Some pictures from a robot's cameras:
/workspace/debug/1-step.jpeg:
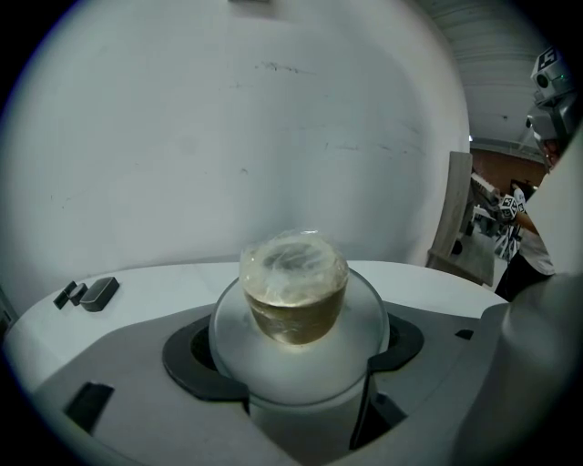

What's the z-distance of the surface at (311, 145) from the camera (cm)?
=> 22.4 centimeters
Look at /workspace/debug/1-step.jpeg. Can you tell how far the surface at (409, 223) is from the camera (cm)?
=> 44.3 centimeters
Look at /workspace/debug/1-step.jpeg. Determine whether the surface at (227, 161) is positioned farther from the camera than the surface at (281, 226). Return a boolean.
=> false
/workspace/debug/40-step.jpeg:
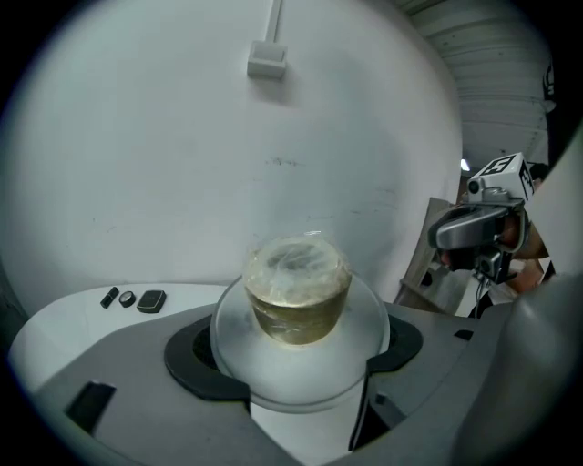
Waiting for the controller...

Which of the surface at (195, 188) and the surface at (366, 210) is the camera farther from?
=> the surface at (366, 210)
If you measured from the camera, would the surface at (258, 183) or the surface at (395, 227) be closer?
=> the surface at (258, 183)
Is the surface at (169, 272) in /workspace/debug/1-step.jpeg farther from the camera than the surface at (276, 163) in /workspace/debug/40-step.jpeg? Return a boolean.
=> false
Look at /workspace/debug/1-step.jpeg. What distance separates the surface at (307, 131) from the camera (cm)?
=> 21.2 centimeters
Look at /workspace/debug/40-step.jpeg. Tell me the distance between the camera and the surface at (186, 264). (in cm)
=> 32.6 centimeters
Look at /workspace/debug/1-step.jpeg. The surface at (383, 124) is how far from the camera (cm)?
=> 25.3 centimeters
